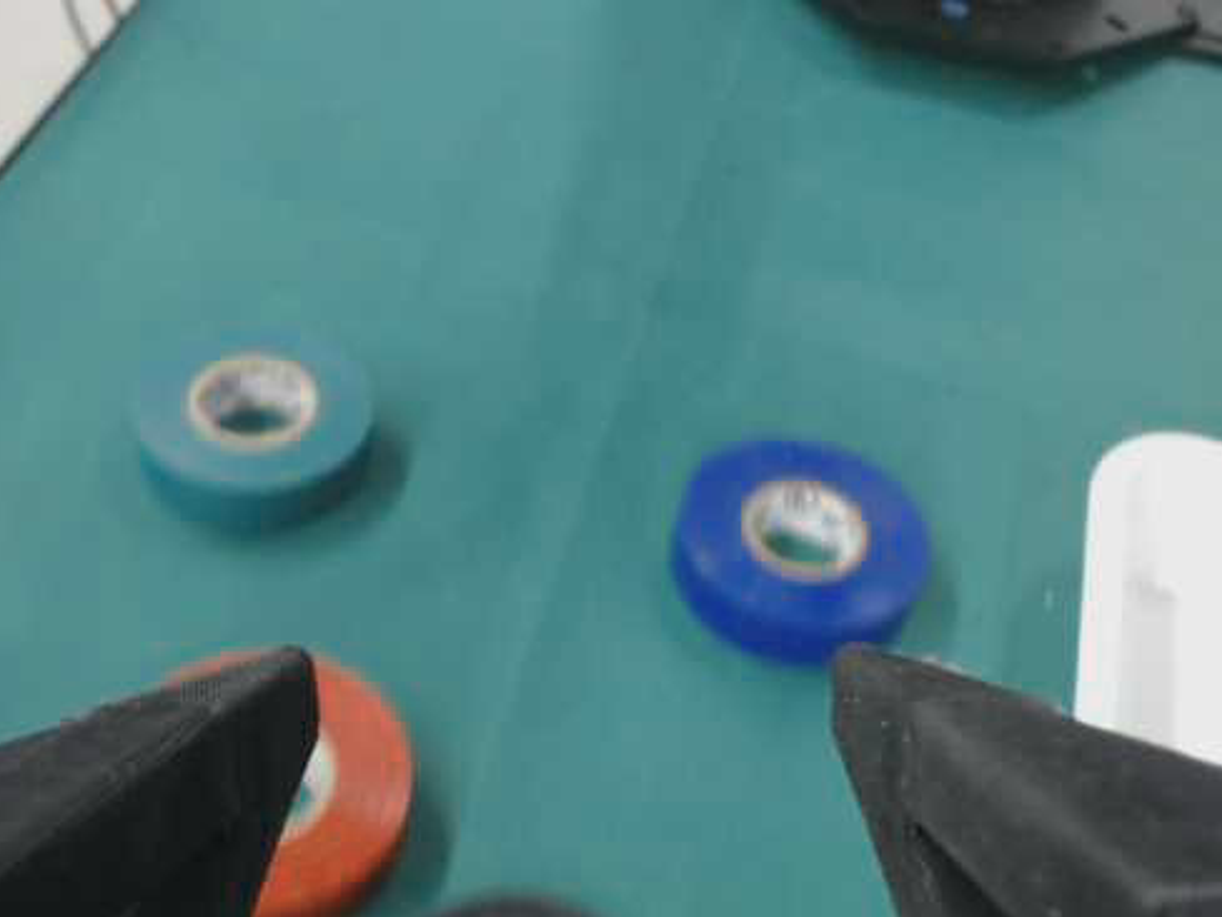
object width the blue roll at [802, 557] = 7.3 cm
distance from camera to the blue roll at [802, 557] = 47.2 cm
